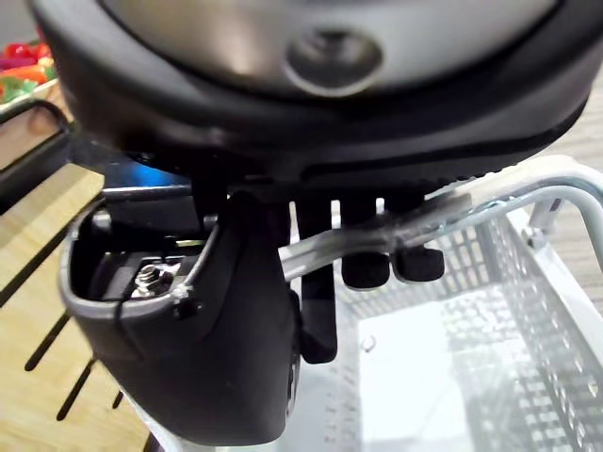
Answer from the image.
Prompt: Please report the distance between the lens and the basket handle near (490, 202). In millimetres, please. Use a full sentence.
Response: In camera coordinates, the basket handle near (490, 202) has a depth of 102 mm.

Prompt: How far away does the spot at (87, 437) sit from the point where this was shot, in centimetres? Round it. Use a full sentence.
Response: The range from the camera to the spot at (87, 437) is 49 cm.

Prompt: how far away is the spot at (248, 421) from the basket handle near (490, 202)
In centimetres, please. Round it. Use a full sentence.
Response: The direct distance between the basket handle near (490, 202) and the spot at (248, 421) works out to 10 cm.

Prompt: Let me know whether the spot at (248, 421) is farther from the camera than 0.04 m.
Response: Yes.

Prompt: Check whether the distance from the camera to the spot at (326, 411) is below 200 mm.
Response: No.

